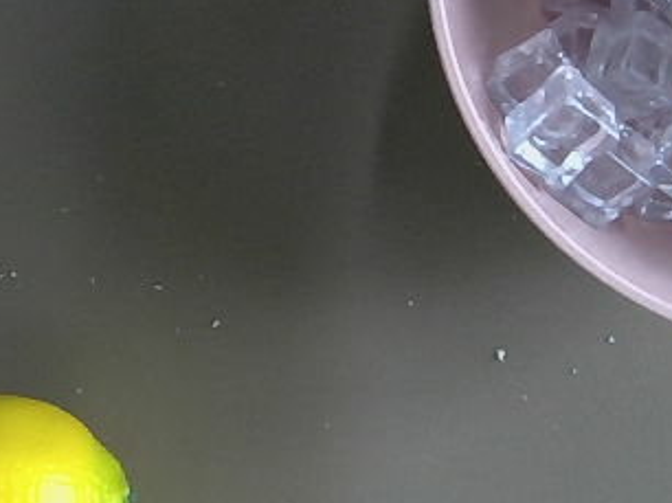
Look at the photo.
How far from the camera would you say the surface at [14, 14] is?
About 34.9 centimeters

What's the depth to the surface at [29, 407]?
About 33.5 centimeters

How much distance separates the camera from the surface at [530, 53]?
About 29.2 centimeters

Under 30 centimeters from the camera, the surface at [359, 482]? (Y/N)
N

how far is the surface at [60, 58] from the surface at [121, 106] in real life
About 2.8 centimeters

